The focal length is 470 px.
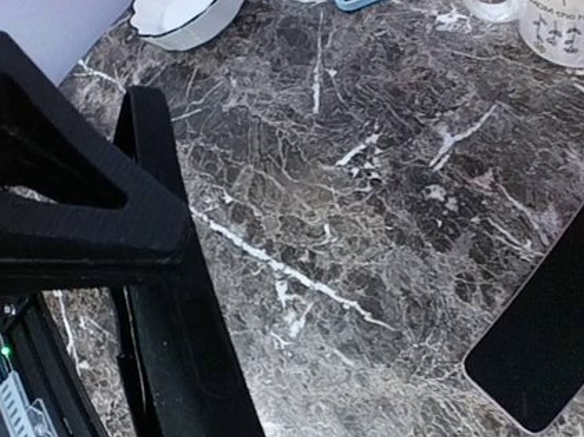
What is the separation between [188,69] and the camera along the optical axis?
0.472 metres

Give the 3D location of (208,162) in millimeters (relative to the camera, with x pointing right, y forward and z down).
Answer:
(-74, 414, -50)

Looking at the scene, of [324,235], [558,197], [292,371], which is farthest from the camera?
[324,235]

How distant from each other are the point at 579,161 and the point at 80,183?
30.6 cm

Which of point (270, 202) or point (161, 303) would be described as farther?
point (270, 202)

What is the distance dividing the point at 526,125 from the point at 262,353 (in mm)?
252

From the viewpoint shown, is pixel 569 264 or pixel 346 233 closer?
pixel 569 264

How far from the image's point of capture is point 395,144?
0.346m

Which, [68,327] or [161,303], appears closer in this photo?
[161,303]

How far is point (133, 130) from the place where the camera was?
5.36 inches

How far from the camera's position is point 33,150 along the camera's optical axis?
0.378 ft

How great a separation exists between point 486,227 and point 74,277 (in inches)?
10.58

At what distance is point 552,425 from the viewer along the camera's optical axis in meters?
0.238

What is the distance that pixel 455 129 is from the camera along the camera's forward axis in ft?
1.084

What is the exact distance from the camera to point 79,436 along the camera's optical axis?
37.2 cm

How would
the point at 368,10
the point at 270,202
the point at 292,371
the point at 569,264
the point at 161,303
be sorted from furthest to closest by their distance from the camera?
1. the point at 368,10
2. the point at 270,202
3. the point at 292,371
4. the point at 569,264
5. the point at 161,303

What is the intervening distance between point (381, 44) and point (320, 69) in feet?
0.188

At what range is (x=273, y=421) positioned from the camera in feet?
1.021

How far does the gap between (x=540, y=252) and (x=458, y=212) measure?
2.45 inches

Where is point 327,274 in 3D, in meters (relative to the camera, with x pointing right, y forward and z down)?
(0.025, 0.333, 0.039)

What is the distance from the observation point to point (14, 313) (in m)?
0.450

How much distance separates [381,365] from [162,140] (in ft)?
0.727

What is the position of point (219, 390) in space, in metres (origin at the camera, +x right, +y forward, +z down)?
(-0.014, 0.090, 0.035)
